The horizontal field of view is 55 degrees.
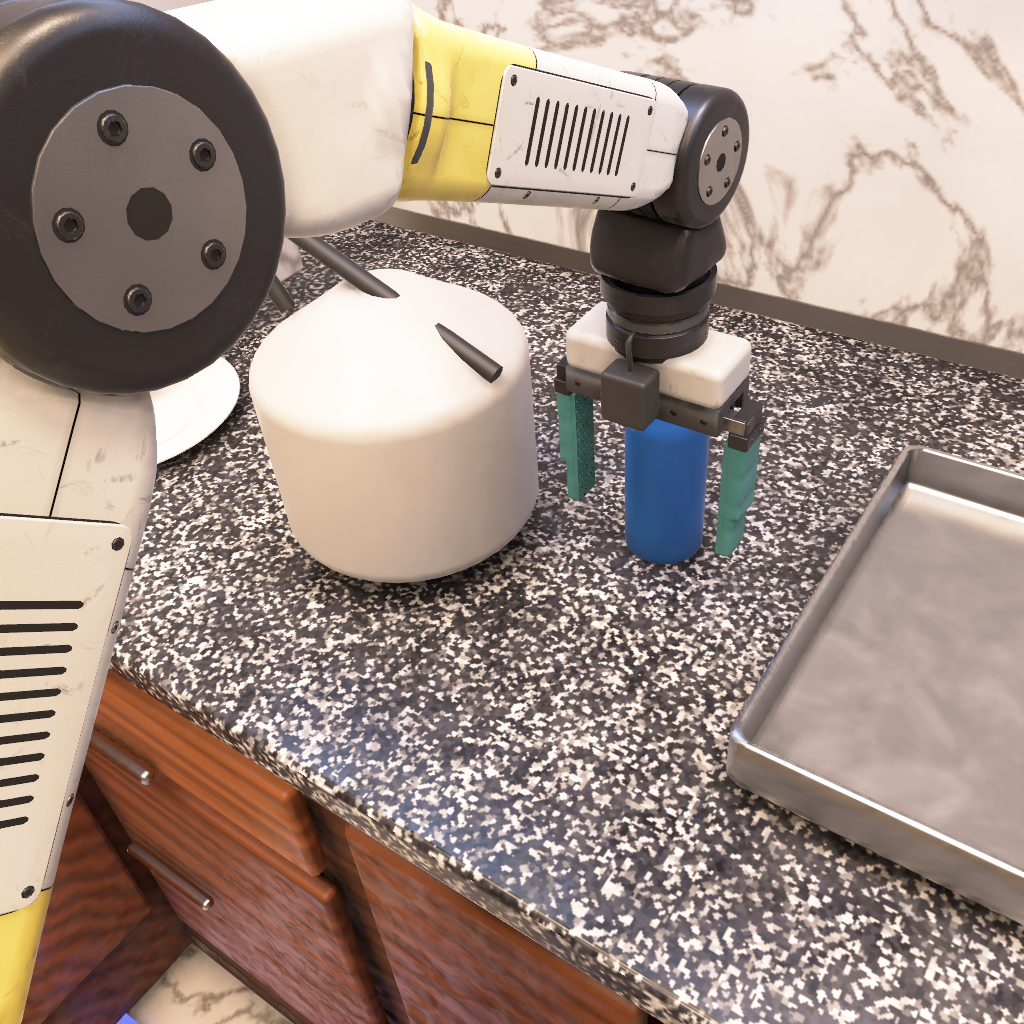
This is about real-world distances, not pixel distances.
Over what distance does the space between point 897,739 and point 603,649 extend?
23.1cm

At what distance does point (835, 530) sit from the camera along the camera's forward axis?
0.888 meters

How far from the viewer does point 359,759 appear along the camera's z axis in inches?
29.07

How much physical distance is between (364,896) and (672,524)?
0.505m

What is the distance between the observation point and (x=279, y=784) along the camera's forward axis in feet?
2.851

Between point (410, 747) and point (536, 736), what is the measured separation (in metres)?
0.096

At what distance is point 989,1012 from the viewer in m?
0.571

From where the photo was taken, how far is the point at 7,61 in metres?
0.225

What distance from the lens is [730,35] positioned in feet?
3.178

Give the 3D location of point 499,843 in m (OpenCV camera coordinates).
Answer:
(-0.009, 0.229, 0.677)

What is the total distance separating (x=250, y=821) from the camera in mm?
957

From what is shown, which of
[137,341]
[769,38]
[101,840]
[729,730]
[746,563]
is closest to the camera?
[137,341]

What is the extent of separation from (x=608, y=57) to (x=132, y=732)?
0.878 metres

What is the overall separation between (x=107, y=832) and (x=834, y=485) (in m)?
1.049

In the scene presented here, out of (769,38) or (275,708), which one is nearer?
(275,708)

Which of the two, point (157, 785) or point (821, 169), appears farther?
point (157, 785)

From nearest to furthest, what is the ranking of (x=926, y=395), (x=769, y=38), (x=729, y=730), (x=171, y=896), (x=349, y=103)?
1. (x=349, y=103)
2. (x=729, y=730)
3. (x=769, y=38)
4. (x=926, y=395)
5. (x=171, y=896)

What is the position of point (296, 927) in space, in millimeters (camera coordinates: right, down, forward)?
(-243, 469, 1104)

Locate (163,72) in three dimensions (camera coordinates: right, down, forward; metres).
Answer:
(-0.090, -0.114, 0.253)

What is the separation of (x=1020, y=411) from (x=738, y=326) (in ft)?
1.058

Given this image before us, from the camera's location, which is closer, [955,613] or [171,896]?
[955,613]

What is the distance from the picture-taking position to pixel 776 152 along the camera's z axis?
1.011 metres

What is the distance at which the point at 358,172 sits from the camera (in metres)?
0.330
